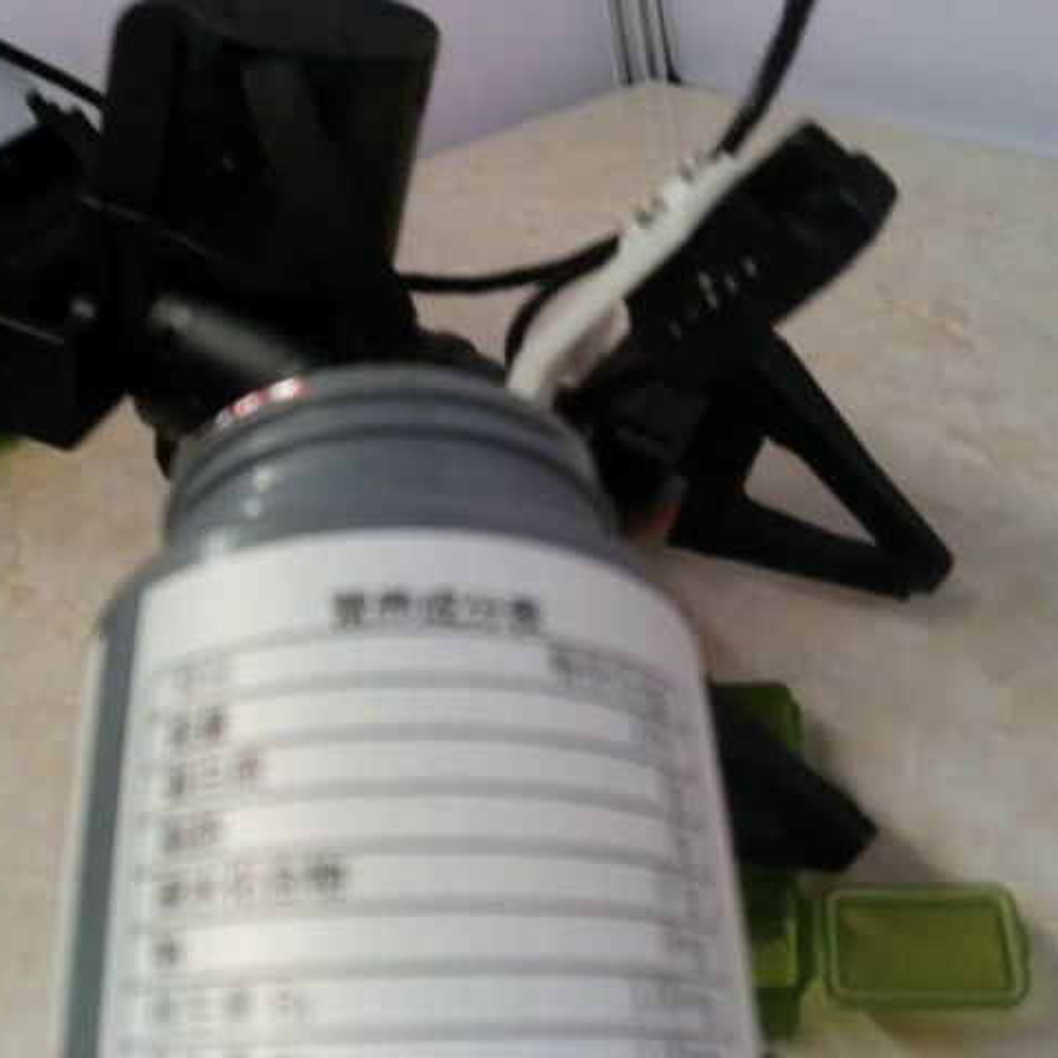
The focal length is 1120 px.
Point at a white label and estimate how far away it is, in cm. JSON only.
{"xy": [422, 827], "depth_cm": 6.2}
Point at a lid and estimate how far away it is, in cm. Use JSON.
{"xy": [940, 946], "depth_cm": 20.3}
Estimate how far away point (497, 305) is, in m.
0.55
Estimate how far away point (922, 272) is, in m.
0.48
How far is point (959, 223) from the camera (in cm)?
51.3
